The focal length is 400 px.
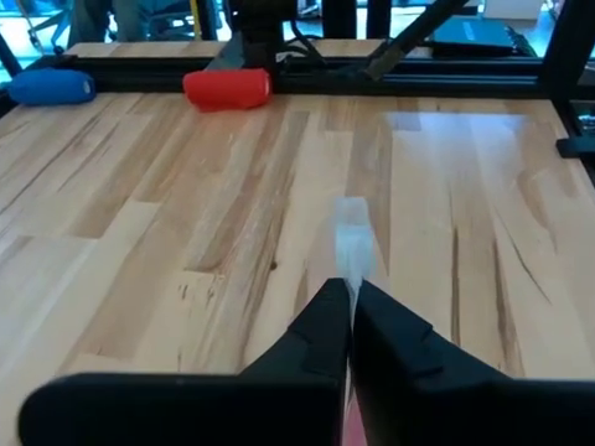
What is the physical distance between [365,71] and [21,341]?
0.47 m

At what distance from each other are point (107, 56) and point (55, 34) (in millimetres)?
2930

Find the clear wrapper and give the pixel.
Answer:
(352,253)

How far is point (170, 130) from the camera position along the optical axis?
1.685ft

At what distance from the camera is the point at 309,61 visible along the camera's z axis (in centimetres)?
56.5

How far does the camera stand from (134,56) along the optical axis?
26.94 inches

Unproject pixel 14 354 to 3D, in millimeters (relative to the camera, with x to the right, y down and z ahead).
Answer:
(-215, 100, 299)

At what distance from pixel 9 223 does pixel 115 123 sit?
19.4 cm

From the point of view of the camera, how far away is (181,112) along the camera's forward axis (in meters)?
0.55

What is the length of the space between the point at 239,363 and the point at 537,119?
0.43m

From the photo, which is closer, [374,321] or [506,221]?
[374,321]

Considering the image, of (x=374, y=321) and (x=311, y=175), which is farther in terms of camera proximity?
(x=311, y=175)

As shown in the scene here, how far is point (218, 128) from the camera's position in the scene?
50.7 centimetres

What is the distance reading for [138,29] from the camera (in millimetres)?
2209

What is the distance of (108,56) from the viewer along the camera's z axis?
695mm

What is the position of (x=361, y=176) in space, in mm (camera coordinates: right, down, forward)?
(66, -48, 419)

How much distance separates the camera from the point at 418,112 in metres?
0.50

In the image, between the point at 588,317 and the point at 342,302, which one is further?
the point at 588,317
